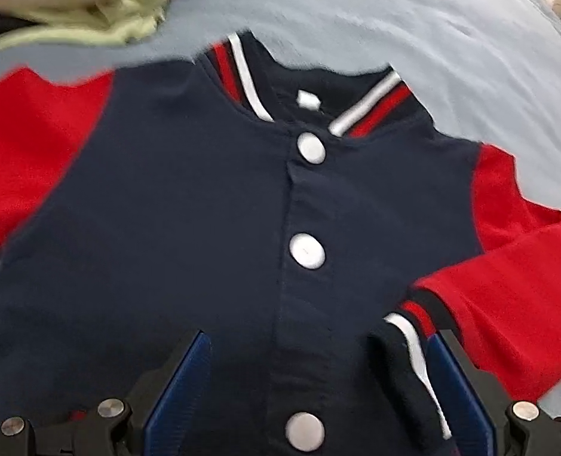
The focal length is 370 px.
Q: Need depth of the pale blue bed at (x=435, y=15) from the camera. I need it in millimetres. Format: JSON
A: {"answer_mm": 379}
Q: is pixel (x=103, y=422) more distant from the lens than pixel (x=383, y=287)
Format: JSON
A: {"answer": false}
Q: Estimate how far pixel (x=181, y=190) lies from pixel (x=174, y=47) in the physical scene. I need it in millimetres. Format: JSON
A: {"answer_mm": 140}
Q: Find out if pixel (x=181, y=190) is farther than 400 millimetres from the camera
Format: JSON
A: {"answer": false}
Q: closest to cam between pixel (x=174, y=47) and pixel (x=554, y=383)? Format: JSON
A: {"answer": "pixel (x=554, y=383)"}
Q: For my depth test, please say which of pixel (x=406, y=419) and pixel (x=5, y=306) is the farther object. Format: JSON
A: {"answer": "pixel (x=406, y=419)"}
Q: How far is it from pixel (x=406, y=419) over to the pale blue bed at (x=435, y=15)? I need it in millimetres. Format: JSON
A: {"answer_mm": 448}
